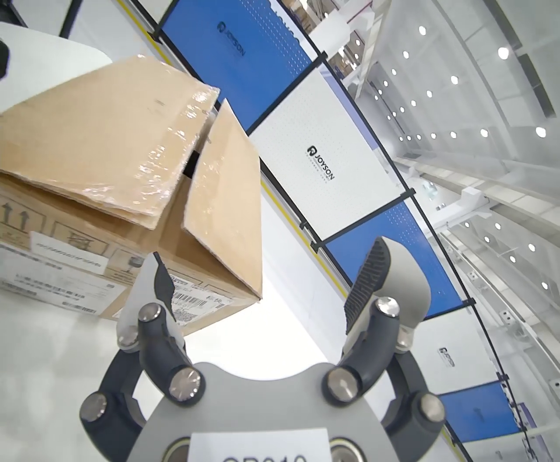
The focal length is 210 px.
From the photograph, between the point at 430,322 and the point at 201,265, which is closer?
the point at 201,265

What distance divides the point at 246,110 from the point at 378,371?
8.324ft

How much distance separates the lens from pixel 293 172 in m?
2.32

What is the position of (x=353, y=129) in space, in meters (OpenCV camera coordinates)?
(0.773, -0.995, 1.962)

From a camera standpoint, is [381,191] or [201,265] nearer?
[201,265]

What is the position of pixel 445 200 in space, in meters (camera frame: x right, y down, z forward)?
(4.754, -0.934, 5.567)

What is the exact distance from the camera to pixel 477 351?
7.522 ft

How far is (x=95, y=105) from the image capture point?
0.542ft

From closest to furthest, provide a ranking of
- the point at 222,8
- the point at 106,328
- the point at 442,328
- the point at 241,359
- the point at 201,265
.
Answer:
the point at 201,265 → the point at 106,328 → the point at 241,359 → the point at 222,8 → the point at 442,328

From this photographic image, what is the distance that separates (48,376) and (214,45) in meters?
2.76

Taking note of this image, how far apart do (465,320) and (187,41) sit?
13.934ft

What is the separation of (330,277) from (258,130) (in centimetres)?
175.4

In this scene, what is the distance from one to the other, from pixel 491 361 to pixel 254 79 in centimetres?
408.2

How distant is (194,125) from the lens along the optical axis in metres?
0.23

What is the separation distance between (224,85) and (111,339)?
2569 mm

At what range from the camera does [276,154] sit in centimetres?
229.7

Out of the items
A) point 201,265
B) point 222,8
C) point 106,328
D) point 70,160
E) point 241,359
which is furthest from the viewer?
point 222,8

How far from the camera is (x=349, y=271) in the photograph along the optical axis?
2.58m

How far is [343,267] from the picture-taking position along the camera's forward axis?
2.58 metres

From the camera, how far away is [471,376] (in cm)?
243.4

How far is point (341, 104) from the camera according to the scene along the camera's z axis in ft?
6.27

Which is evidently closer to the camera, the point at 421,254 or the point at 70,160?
the point at 70,160

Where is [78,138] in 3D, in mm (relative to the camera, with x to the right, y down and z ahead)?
(-137, -68, 141)
